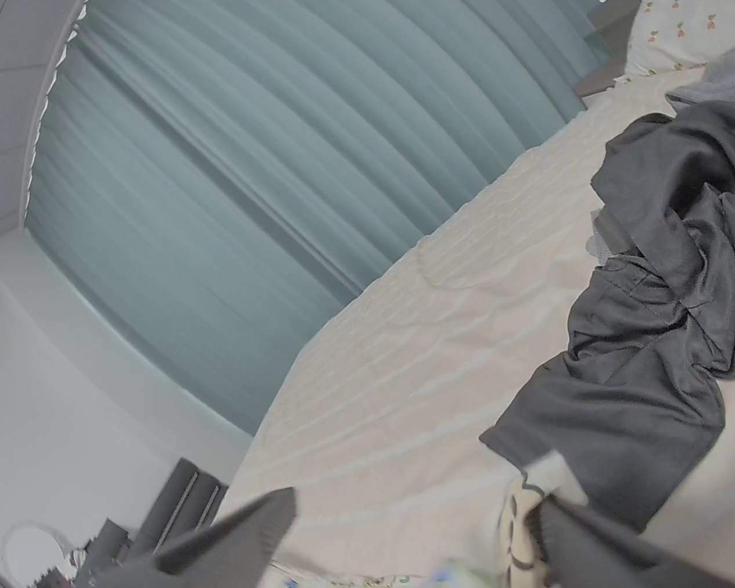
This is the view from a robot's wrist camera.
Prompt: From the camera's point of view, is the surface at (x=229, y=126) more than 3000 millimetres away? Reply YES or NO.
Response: NO

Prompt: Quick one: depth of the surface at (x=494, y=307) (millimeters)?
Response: I'd estimate 374 millimetres.

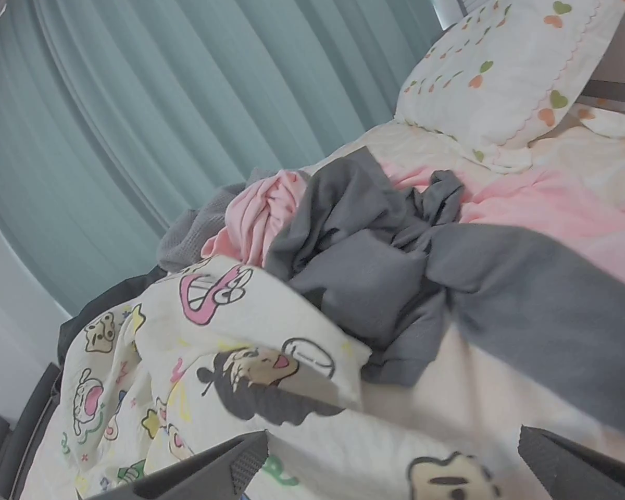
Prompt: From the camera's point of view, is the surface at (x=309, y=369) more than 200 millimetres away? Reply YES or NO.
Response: NO

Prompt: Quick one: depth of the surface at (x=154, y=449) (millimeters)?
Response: I'd estimate 169 millimetres.

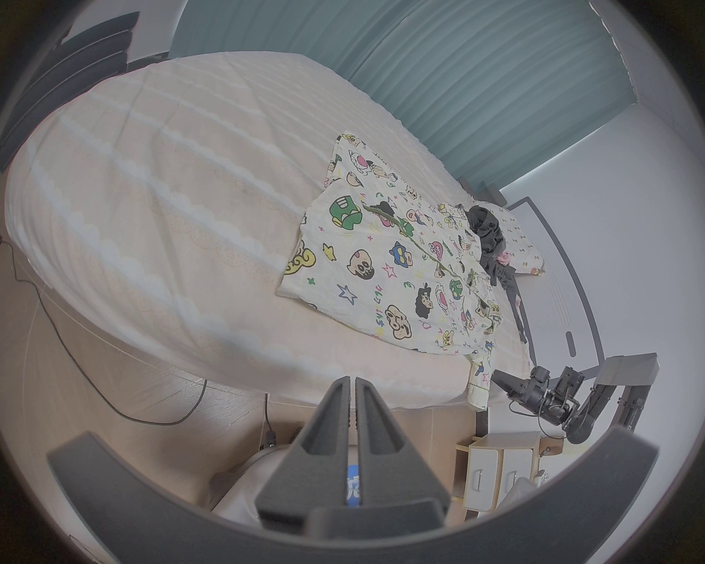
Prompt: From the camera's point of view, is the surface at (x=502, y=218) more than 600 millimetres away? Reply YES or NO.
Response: YES

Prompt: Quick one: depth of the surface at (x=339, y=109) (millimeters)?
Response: I'd estimate 458 millimetres.

